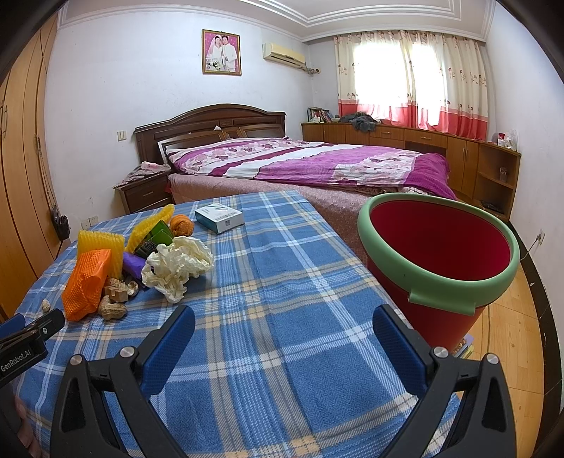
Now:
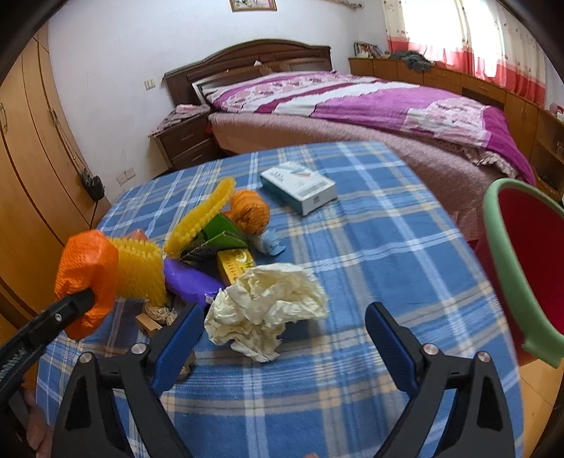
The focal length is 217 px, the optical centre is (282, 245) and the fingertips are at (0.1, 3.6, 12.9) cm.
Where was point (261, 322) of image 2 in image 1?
[174, 272]
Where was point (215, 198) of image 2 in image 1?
[160, 215]
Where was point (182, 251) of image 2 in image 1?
[136, 247]
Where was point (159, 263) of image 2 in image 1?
[121, 245]
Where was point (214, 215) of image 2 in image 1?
[158, 224]
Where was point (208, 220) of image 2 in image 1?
[154, 225]
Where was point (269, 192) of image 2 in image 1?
[200, 223]
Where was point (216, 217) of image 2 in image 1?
[159, 223]
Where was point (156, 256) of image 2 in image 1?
[120, 241]
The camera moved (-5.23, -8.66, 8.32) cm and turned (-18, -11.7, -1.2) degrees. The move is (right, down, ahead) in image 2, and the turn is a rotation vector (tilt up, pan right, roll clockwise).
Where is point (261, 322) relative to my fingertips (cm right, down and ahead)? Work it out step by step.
Match in image 1: (174, 272)
Lens distortion: small
With the camera's turn undone = (174, 272) rotated by (18, 11.7, 1.2) degrees = (224, 202)
Shift in y = 202 - 322 = -120 px
Pixels from centre = 202 - 245 = -43 px
Depth = (focal length * move down - pixels from centre * move ahead) / shift = (217 * (-8.66) - (-43) * 8.32) / (-120) = (-1879.22 - (-357.76)) / (-120) = -1521.46 / (-120) = 12.7 cm
Right of the camera: about -1.3 cm
Down from the camera: about 4.8 cm
From the fingertips = (right, down, depth) - fingertips = (-1.3, 4.8, 12.7) - (0.1, 3.6, 12.9) = (-1.4, 1.2, -0.2) cm
Between the fingers? maybe
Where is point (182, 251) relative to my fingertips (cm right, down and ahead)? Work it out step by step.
Match in image 1: (136, 247)
Lens distortion: noticeable, but triangulation still works here
With the camera's turn undone = (136, 247) rotated by (18, 11.7, 1.2) degrees = (189, 178)
Shift in y = 178 - 251 = -73 px
Pixels from centre = 178 - 245 = -67 px
Depth = (focal length * move down - pixels from centre * move ahead) / shift = (217 * (-8.66) - (-67) * 8.32) / (-73) = (-1879.22 - (-557.44)) / (-73) = -1321.78 / (-73) = 18.1 cm
Right of the camera: about -9.1 cm
Down from the camera: about 0.5 cm
From the fingertips = (right, down, depth) - fingertips = (-9.1, 0.5, 18.1) - (0.1, 3.6, 12.9) = (-9.2, -3.1, 5.2) cm
Between the fingers? no
